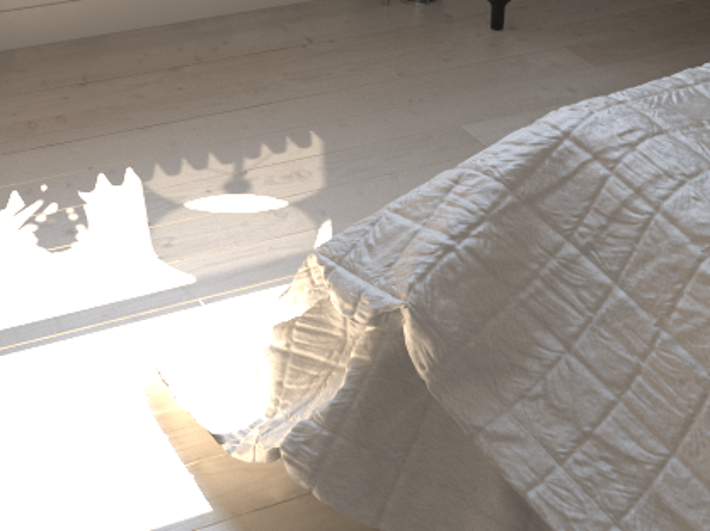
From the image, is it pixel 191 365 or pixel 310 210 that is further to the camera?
pixel 310 210

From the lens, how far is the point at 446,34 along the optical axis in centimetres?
302

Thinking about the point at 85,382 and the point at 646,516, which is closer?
the point at 646,516

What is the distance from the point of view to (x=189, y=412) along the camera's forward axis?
184 cm

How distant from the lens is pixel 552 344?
1484 millimetres

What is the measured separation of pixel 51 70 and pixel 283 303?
1.19 metres

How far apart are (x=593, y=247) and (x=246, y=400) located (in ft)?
1.82

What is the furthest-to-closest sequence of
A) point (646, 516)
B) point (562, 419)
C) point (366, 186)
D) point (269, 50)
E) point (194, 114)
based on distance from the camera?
point (269, 50)
point (194, 114)
point (366, 186)
point (562, 419)
point (646, 516)

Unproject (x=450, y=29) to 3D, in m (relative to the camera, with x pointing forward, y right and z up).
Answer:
(3.04, 0.19, 0.48)

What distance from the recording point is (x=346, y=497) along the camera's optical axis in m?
1.58

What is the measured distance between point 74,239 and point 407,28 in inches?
40.1

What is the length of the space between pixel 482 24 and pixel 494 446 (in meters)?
1.75

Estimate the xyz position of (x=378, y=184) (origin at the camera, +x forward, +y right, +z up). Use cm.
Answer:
(246, 4, 13)

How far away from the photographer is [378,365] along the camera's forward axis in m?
1.59

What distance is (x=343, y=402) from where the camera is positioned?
1589 millimetres

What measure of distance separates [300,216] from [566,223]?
0.90 metres

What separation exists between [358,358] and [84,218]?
868 mm

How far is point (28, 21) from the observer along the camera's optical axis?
2900 mm

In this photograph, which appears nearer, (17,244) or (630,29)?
(17,244)

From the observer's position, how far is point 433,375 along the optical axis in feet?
4.94

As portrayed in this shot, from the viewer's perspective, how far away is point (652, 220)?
143 cm

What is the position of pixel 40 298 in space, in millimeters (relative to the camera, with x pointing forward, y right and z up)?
(2155, -444, -44)

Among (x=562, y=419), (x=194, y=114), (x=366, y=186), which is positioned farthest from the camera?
(x=194, y=114)
